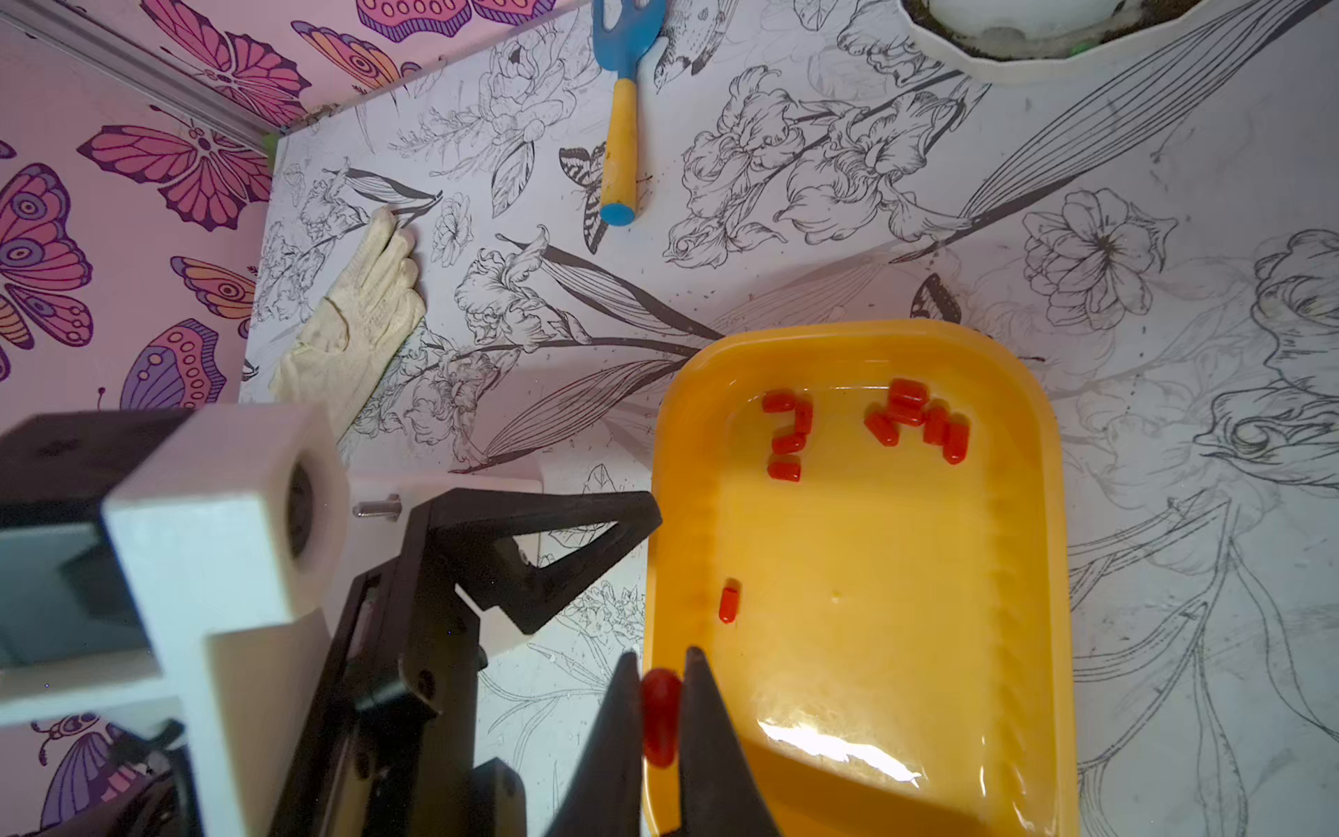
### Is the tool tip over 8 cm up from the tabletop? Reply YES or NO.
YES

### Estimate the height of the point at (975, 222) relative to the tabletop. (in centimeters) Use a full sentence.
Measured up from the tabletop, the point at (975, 222) is at 0.0 cm.

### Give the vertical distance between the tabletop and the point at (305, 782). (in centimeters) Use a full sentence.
The point at (305, 782) is 21.4 cm above the tabletop.

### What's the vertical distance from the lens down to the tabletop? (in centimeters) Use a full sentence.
The lens's height over the tabletop is 28.3 cm.

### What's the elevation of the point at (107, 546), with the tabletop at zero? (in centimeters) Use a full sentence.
Relative to the tabletop, the height of the point at (107, 546) is 25.5 cm.

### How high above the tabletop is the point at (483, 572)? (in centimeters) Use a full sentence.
The point at (483, 572) is 14.8 cm above the tabletop.

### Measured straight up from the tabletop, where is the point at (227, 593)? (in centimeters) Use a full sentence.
Relative to the tabletop, the height of the point at (227, 593) is 24.3 cm.

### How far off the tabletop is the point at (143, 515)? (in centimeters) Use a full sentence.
Measured up from the tabletop, the point at (143, 515) is at 25.4 cm.

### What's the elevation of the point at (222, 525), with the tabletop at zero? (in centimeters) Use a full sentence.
Relative to the tabletop, the height of the point at (222, 525) is 24.7 cm.

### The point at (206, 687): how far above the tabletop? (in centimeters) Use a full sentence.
Measured up from the tabletop, the point at (206, 687) is at 24.0 cm.

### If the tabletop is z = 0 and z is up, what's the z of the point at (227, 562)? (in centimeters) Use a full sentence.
Measured up from the tabletop, the point at (227, 562) is at 24.5 cm.

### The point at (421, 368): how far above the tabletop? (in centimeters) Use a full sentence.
Measured up from the tabletop, the point at (421, 368) is at 0.0 cm.

